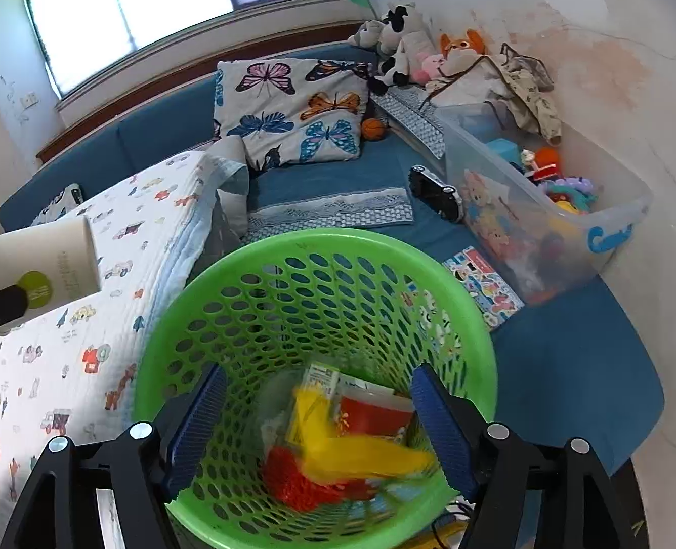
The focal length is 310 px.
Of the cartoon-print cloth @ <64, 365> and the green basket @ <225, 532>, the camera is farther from the cartoon-print cloth.
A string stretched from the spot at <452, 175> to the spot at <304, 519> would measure 70.7 centimeters.
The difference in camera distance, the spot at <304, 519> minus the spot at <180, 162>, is -29.0 centimeters.
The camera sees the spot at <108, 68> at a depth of 124.9 centimeters.
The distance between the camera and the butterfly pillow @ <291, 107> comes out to 100.2 centimeters.
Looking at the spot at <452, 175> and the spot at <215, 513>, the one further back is the spot at <452, 175>.
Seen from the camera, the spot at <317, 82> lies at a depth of 99.0 centimeters.
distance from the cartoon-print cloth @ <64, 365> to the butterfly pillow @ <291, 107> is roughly 105.1 centimeters
